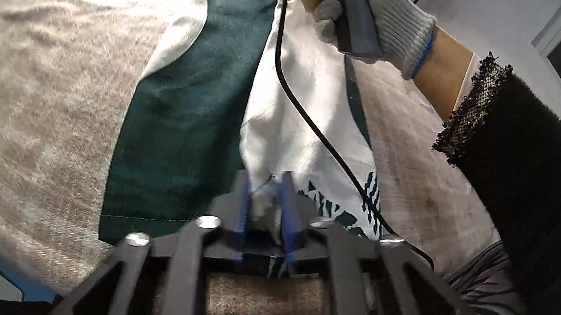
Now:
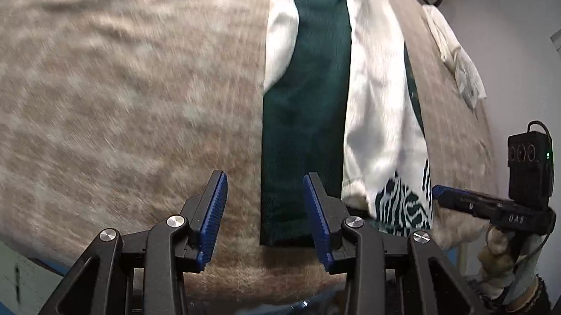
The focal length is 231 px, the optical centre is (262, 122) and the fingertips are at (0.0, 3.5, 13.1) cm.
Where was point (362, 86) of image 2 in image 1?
[271, 86]
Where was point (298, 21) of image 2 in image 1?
[204, 24]
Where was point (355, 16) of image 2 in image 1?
[277, 21]
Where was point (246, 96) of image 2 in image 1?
[124, 89]
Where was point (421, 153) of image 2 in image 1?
[363, 164]
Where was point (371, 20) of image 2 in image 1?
[308, 27]
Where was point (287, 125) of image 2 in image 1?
[155, 116]
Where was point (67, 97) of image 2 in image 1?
out of view
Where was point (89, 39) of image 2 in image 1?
[23, 41]
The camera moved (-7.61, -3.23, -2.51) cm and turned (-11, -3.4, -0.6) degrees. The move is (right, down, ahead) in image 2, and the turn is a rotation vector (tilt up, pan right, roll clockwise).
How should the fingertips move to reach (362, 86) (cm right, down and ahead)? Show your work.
Match in image 1: (271, 86)
Lens distortion: too large to triangulate
Estimated depth: about 19.5 cm
Right of the camera: about 9.1 cm
Down from the camera: about -3.2 cm
From the fingertips = (right, down, depth) - fingertips = (9.1, -3.2, 19.5) - (0.0, 3.5, 13.1) = (9.1, -6.7, 6.4) cm
Would closing now pinch that exact spot? no
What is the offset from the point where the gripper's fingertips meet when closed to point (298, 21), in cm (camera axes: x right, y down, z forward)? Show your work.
Match in image 1: (204, 24)
Lens distortion: too large to triangulate
Estimated depth: about 20.4 cm
Right of the camera: about 3.5 cm
Down from the camera: about -9.5 cm
From the fingertips = (right, down, depth) - fingertips = (3.5, -9.5, 20.4) - (0.0, 3.5, 13.1) = (3.5, -13.0, 7.3) cm
Would closing now pinch that exact spot? no
